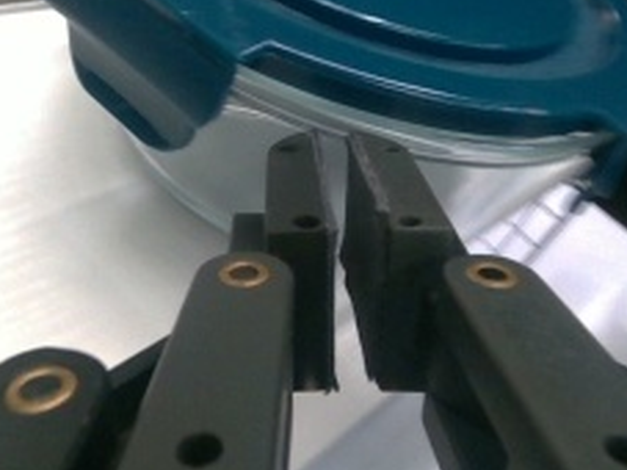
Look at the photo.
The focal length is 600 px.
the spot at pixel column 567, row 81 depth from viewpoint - 17 cm
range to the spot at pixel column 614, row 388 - 6 cm
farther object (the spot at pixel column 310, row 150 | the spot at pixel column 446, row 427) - the spot at pixel column 310, row 150
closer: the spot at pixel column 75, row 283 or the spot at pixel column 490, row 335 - the spot at pixel column 490, row 335
